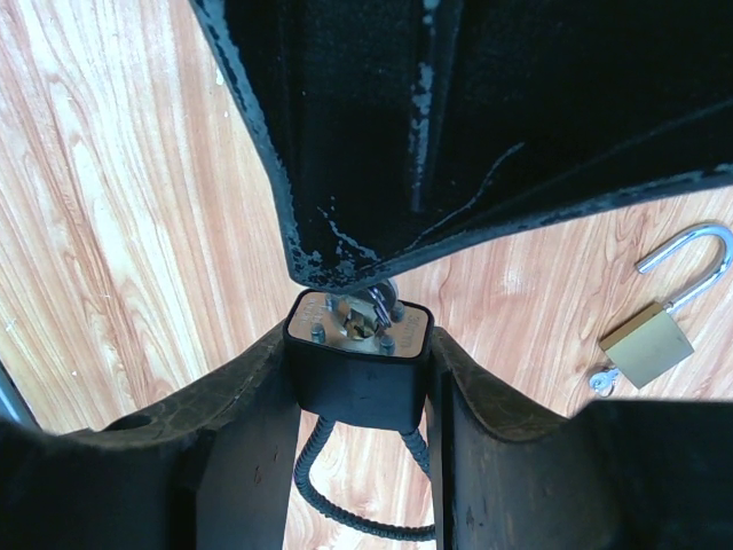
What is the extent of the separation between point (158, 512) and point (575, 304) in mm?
316

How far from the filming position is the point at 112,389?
11.78 inches

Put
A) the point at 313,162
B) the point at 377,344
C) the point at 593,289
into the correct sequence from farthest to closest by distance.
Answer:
the point at 593,289 > the point at 377,344 > the point at 313,162

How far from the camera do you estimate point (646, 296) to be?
13.16 inches

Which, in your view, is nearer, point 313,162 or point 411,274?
point 313,162

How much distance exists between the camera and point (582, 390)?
15.23 inches

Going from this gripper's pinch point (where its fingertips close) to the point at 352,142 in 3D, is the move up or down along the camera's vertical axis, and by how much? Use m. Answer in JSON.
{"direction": "up", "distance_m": 0.036}

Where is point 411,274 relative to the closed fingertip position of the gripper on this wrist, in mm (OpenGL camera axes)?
(27, 17, -138)

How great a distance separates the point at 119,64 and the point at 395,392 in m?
0.17

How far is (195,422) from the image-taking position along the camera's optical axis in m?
0.08

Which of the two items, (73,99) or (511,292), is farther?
(511,292)

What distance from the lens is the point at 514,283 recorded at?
1.003 ft

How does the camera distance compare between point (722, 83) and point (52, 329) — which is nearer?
point (722, 83)

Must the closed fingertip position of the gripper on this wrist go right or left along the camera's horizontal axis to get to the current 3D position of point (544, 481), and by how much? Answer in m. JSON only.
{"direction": "right", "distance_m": 0.016}

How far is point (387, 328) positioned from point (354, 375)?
0.01m

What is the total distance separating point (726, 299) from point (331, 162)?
392 mm

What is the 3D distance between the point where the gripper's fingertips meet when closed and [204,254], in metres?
0.14

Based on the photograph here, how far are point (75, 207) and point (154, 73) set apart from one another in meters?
0.07

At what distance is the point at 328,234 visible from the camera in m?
0.09

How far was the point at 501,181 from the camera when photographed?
66mm

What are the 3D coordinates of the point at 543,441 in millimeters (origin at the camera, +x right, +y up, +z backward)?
(15, -14, -41)

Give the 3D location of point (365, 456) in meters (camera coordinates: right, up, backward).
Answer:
(0.000, -0.143, -0.388)

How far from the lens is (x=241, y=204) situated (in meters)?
0.24

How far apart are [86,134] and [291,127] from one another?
0.18 m

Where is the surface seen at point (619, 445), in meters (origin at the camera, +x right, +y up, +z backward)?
(0.017, -0.011, -0.032)

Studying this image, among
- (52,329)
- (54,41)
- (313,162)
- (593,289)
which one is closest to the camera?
(313,162)

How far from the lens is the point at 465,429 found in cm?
7.0
